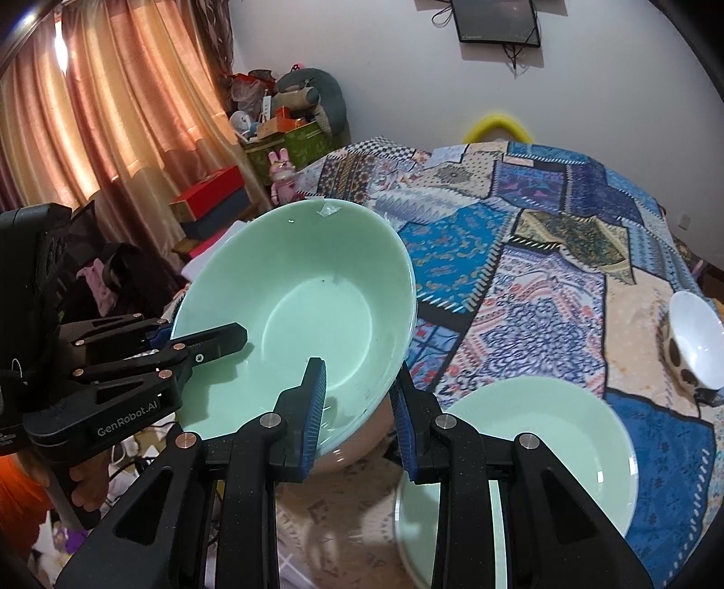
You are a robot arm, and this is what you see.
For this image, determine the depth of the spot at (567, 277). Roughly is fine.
11 inches
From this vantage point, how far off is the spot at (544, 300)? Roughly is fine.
10 inches
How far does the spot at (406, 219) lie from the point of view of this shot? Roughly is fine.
23 inches
